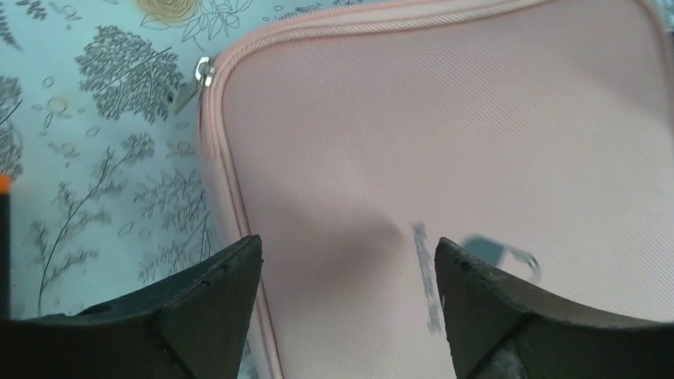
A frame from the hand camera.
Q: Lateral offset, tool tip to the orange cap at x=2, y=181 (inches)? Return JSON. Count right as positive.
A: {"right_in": -7.2}
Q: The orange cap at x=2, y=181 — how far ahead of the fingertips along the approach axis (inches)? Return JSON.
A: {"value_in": 1.9}
